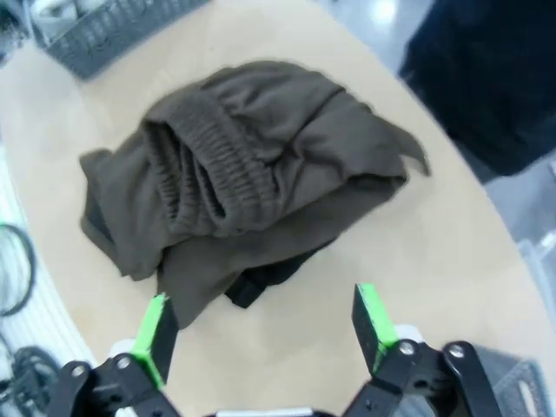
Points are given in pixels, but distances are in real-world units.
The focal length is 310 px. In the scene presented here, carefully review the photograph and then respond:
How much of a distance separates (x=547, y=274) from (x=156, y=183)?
5.596 feet

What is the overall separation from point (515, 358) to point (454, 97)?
0.426 meters

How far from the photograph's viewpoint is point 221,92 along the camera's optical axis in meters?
0.265

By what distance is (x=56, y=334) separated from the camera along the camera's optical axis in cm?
51.1

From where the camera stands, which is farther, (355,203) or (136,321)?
(136,321)

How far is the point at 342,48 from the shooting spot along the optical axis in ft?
1.399

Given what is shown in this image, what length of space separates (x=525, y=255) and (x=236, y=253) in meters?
1.437

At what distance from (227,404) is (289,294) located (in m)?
0.171

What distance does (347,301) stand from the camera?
0.371 metres

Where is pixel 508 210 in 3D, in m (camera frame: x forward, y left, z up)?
(1.253, -1.128, 0.013)

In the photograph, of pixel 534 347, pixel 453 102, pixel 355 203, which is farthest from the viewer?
pixel 453 102

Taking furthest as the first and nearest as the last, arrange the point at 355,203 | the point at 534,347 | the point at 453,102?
the point at 453,102 → the point at 534,347 → the point at 355,203

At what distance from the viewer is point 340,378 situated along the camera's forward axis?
35.7cm

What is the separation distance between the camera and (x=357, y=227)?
384 mm

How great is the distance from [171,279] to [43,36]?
42.5cm

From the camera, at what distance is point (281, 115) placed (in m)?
0.272

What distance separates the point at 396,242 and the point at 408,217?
3.7cm

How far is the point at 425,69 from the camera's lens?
1.664 ft

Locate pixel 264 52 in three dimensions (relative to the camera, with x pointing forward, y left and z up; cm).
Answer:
(42.6, 1.9, 23.7)

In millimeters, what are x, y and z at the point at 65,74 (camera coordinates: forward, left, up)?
(435, 377, 247)

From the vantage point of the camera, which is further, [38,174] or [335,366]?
[38,174]

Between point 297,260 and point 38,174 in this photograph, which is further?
point 38,174

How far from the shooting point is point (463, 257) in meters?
0.374
